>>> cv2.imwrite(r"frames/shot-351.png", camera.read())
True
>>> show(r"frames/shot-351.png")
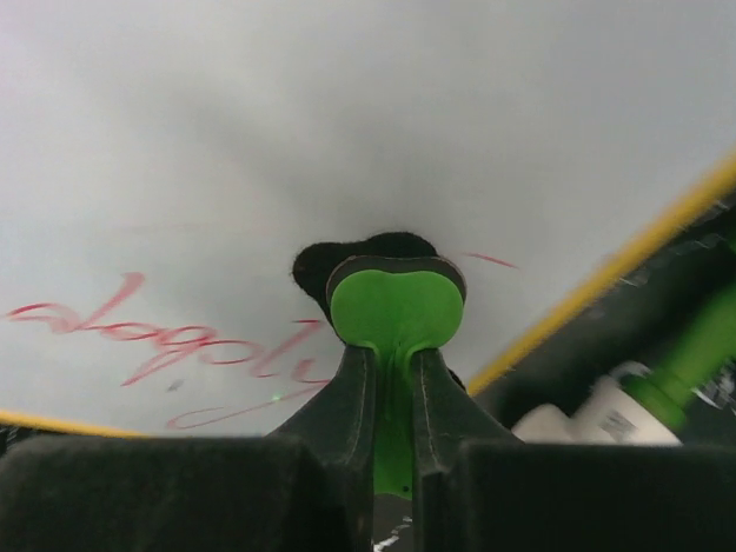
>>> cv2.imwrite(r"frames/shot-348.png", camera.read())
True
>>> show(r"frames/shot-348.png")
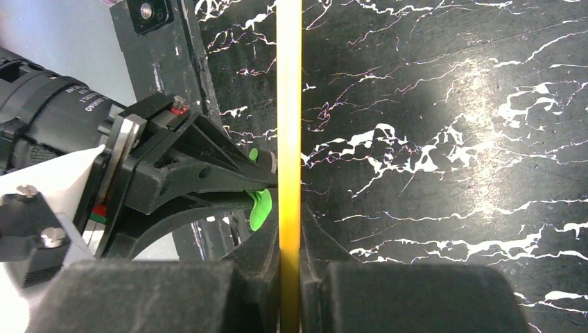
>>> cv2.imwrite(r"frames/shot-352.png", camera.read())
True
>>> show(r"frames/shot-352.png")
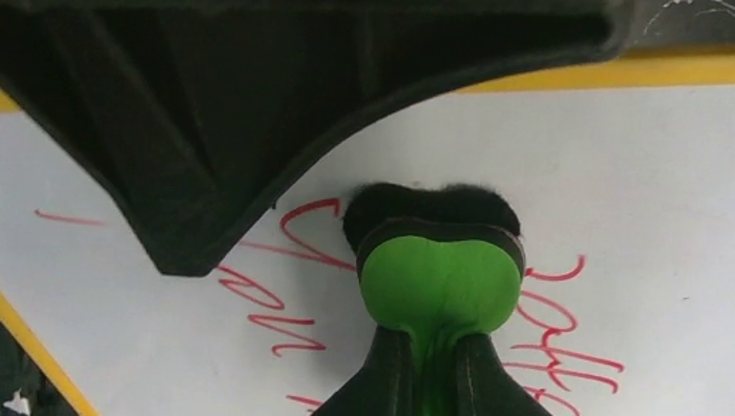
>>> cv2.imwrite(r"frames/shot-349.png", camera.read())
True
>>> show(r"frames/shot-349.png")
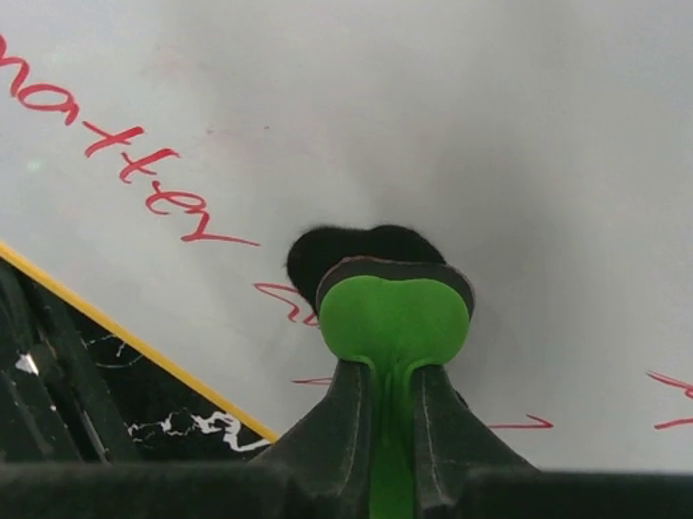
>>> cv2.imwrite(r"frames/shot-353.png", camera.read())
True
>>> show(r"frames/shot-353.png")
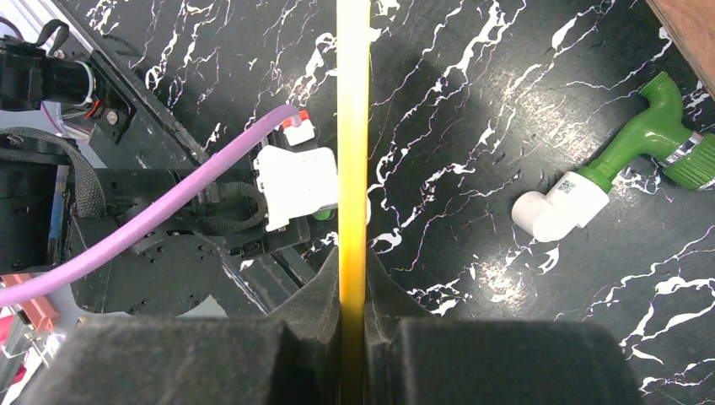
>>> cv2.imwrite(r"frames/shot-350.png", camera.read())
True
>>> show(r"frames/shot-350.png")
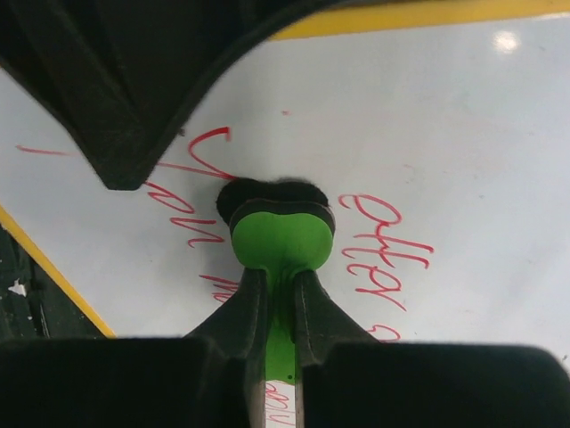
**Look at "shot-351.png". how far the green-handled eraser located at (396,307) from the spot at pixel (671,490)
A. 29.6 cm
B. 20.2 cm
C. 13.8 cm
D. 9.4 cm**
D

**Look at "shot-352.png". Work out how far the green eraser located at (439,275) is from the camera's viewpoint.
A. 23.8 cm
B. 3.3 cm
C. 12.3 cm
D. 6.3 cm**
C

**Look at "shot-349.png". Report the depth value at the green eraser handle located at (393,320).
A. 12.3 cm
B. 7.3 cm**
A

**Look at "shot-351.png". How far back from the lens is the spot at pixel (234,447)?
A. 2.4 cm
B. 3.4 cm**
B

